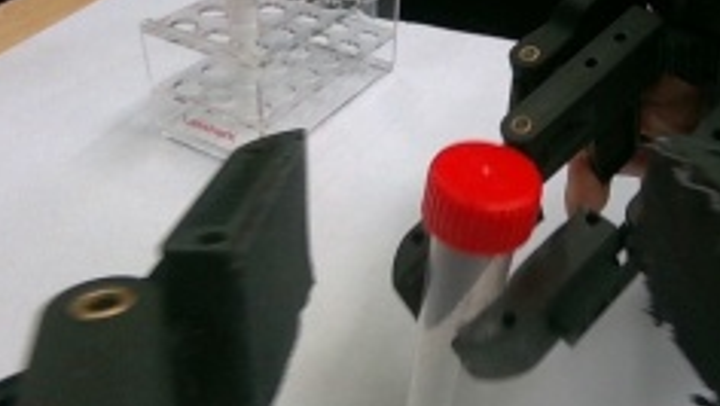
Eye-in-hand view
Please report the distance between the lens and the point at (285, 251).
9.4 cm
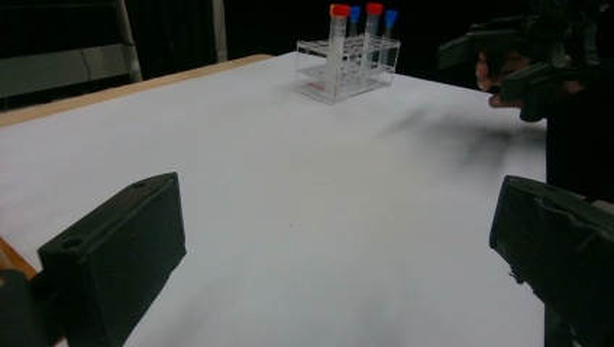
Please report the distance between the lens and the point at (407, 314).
18.2 cm
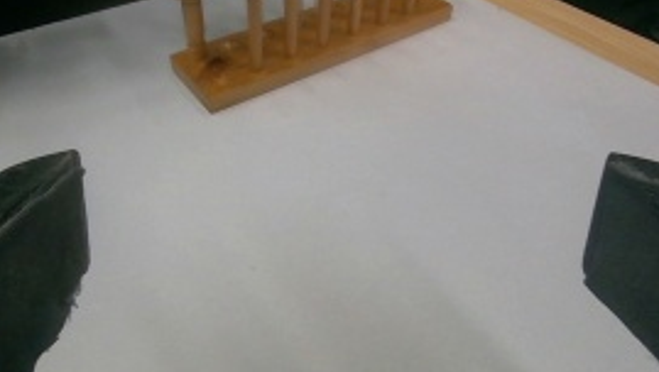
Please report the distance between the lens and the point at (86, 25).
45.4 cm
